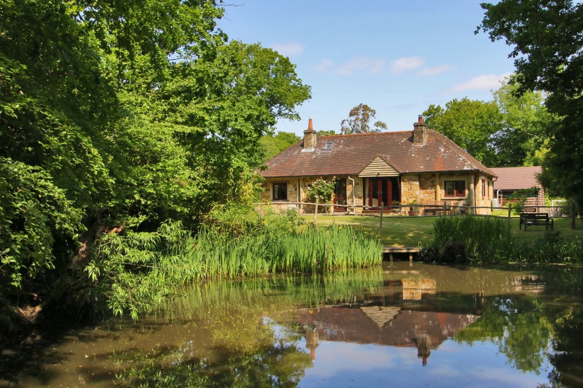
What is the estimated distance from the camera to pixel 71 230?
16.5 feet

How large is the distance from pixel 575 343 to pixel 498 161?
4869cm

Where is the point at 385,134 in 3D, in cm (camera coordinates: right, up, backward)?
(601, 376, -3238)

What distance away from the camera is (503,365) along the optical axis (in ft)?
20.4

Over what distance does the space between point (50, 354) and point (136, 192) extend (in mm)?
3114

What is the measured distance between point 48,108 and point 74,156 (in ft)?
1.92

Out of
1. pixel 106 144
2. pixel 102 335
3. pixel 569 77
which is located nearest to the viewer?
pixel 106 144

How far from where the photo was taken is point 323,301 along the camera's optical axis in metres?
10.1

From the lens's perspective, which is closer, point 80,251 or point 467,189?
point 80,251

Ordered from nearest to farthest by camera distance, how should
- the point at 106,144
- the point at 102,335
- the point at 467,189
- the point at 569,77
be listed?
1. the point at 106,144
2. the point at 102,335
3. the point at 569,77
4. the point at 467,189

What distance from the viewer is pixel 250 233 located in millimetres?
13905

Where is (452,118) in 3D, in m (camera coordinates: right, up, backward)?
(15.88, 7.47, -49.99)

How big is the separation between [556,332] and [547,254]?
7.60 metres

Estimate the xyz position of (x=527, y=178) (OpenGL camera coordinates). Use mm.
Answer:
(19127, 1292, -40859)

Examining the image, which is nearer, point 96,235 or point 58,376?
point 58,376

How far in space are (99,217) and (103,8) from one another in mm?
4686

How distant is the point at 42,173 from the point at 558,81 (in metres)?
13.8

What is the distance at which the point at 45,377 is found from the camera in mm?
6187

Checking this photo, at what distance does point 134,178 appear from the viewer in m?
8.66

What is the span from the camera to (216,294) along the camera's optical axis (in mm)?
10949

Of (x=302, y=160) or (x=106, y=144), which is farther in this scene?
(x=302, y=160)

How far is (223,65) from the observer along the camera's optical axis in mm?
13673

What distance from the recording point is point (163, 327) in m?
8.42
